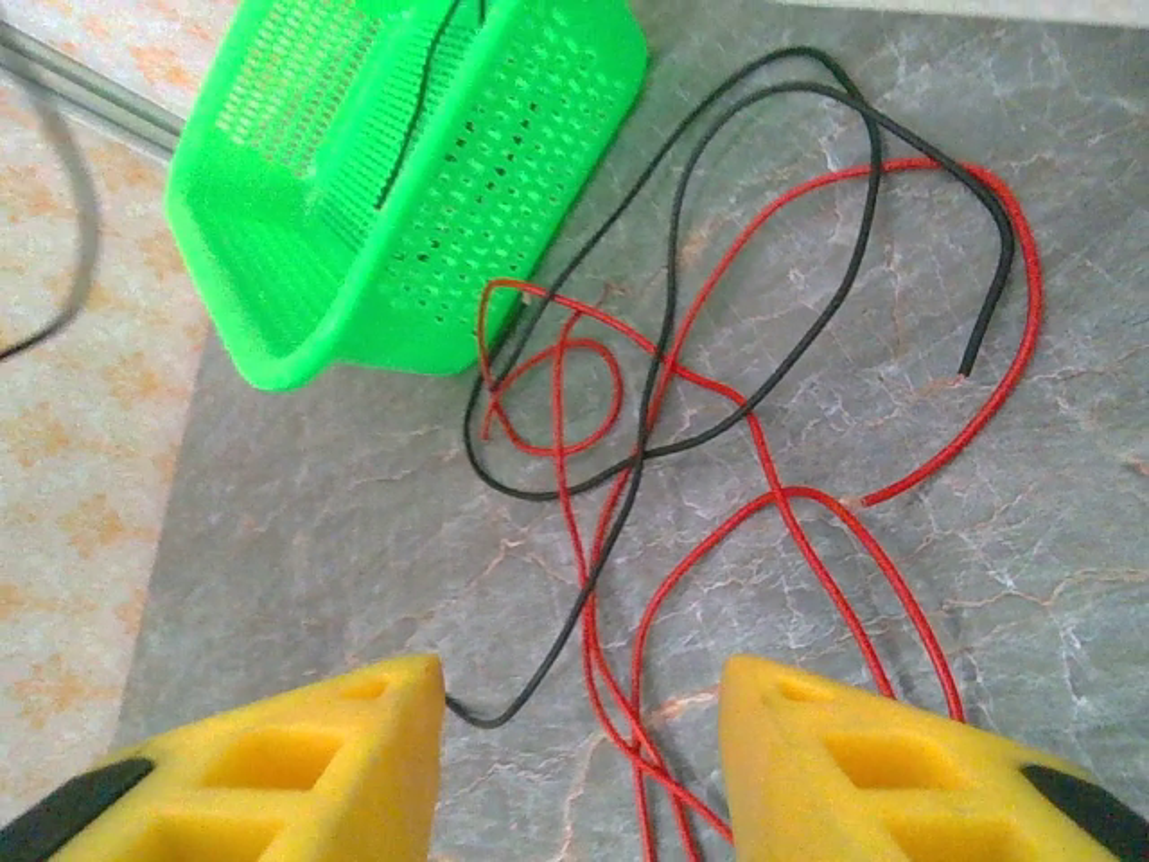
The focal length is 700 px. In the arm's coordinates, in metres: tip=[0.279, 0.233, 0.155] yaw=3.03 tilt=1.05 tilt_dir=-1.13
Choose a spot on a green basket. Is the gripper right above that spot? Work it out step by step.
Green basket: at (313, 277)
Going straight down, the gripper lands at: (932, 694)
Gap right in the picture ≈ -0.316 m
Gap up in the picture ≈ 0.253 m
Picture right, in the arm's axes = (cos(yaw), sin(yaw)) = (cos(3.03), sin(3.03)) = (-0.994, 0.111)
Picture up, in the arm's axes = (-sin(yaw), cos(yaw)) = (-0.111, -0.994)
Move = gap right × picture right + gap up × picture up = -0.316 × (-0.994, 0.111) + 0.253 × (-0.111, -0.994) = (0.286, -0.287) m
Target = tip + move = (0.279, 0.233) + (0.286, -0.287) = (0.565, -0.054) m
Length of the move = √(0.286² + (-0.287)²) = 0.405 m
Lined up (within 0.02 m)? 0.405 ≥ 0.02, so no
